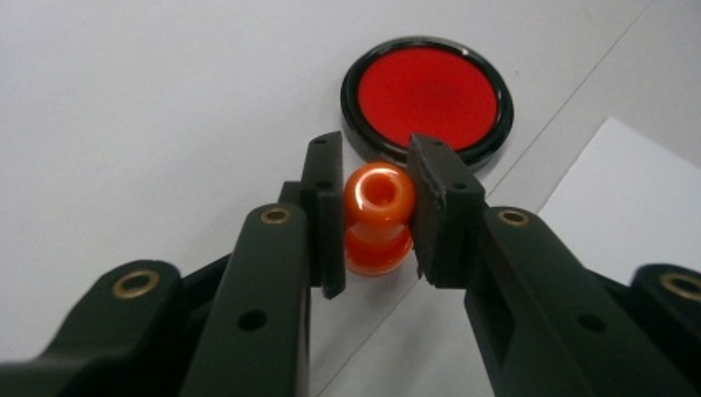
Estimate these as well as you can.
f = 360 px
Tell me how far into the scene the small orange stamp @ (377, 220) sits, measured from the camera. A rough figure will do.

It's about 0.10 m away.

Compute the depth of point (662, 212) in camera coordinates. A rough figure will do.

Point (662, 212) sits about 0.13 m away.

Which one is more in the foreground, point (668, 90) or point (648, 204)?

I'd say point (648, 204).

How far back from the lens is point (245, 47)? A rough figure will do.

0.17 m or so.

